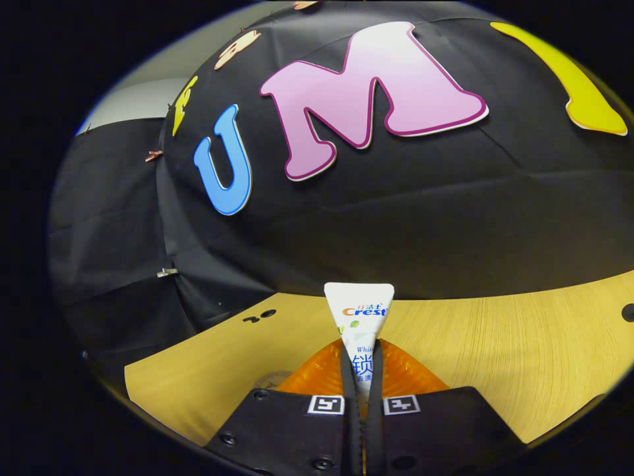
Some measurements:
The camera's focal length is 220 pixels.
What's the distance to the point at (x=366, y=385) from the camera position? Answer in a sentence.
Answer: Relative to the camera, the point at (x=366, y=385) sits at a depth of 8.1 centimeters.
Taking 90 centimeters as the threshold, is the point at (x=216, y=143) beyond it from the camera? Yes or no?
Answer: No
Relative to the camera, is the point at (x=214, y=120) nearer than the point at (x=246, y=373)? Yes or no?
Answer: No
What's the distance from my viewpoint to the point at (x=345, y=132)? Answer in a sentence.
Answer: In this image, the depth of the point at (x=345, y=132) is roughly 30.6 centimeters.
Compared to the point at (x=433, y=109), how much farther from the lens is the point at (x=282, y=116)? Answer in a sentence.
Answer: The depth gap between the point at (x=433, y=109) and the farther point at (x=282, y=116) is 14.9 centimeters.
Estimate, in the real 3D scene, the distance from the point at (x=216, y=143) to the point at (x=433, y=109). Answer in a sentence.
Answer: From the point at (x=216, y=143) to the point at (x=433, y=109) it is 55.5 centimeters.
